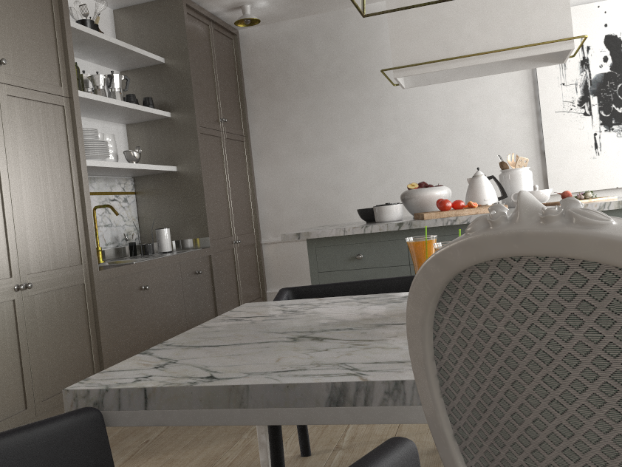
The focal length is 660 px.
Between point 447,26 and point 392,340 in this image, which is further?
point 447,26

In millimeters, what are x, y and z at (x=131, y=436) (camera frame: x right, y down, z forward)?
(-724, 819, 2642)

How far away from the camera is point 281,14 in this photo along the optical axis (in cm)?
509

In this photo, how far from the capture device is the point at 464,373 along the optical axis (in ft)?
1.92

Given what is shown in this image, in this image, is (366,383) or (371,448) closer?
(366,383)

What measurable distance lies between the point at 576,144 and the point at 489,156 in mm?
601

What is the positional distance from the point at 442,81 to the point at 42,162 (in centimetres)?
226

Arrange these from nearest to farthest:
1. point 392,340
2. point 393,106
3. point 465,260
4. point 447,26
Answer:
point 465,260 → point 392,340 → point 447,26 → point 393,106

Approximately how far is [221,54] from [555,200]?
108 inches

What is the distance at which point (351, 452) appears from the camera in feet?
7.35

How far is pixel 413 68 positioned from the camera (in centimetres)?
349

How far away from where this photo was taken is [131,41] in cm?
449

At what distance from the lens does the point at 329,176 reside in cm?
526

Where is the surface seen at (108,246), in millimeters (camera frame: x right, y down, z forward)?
(-1301, 83, 4176)

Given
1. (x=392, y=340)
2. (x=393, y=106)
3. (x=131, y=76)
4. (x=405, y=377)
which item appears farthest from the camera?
(x=393, y=106)

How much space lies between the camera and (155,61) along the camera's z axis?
437 cm

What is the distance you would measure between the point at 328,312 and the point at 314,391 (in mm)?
629

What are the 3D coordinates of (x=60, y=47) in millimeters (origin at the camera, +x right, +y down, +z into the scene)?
(-1183, -879, 3043)

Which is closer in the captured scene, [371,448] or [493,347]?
[493,347]

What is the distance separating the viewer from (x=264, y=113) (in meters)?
5.37

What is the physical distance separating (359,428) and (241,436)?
17.7 inches

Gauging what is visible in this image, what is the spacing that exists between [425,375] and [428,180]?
179 inches

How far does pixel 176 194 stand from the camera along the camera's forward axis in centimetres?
447
